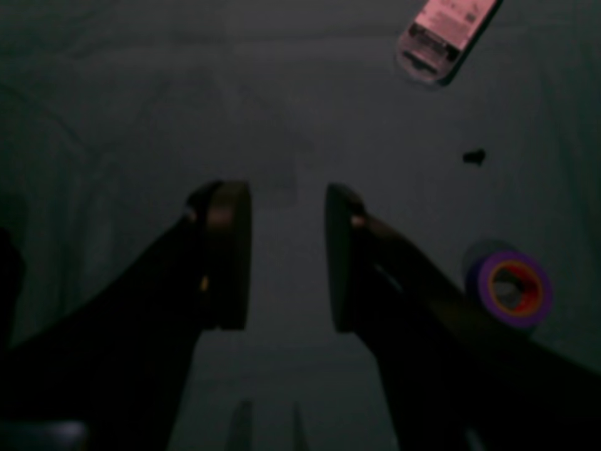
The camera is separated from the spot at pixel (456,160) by 27.2 centimetres.
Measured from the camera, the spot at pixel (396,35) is 29.4 centimetres away.
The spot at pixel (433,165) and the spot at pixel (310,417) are 19.9 centimetres apart.
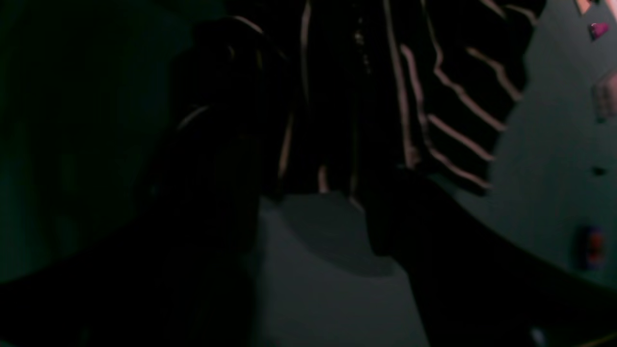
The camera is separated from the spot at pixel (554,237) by 28.1 centimetres.
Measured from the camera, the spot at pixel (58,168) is 10.6 centimetres away.
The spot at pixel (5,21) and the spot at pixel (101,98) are 4.1 centimetres apart.
